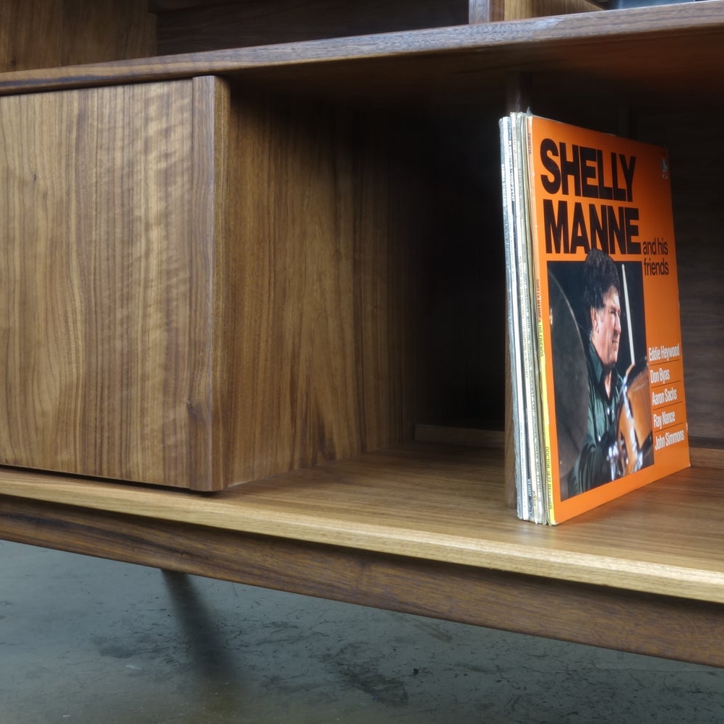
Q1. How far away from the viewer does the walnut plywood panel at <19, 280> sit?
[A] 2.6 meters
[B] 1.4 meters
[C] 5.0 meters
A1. [B]

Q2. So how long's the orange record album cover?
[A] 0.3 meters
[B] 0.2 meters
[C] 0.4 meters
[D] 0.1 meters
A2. [A]

